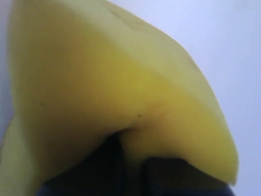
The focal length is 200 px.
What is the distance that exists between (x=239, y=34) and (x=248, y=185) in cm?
14.7

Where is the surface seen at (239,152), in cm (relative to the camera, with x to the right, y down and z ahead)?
(9.5, 5.4, 17.6)

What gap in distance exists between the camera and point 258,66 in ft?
0.476

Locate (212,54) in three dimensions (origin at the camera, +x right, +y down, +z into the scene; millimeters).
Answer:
(57, -24, 139)

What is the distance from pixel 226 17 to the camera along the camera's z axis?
13.0cm

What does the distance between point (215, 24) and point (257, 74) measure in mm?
51

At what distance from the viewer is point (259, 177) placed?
7.58 inches

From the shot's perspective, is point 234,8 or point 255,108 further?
point 255,108

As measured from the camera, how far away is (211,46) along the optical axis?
0.136 metres

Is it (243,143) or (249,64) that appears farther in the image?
(243,143)

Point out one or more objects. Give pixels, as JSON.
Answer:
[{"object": "yellow sponge", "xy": [122, 81]}]

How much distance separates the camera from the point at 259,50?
14.1 centimetres

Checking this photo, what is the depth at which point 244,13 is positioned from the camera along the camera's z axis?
130 mm

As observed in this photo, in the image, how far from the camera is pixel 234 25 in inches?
5.19

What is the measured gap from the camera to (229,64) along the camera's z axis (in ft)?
0.468

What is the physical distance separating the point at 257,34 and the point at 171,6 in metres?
0.063

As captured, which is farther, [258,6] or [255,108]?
[255,108]
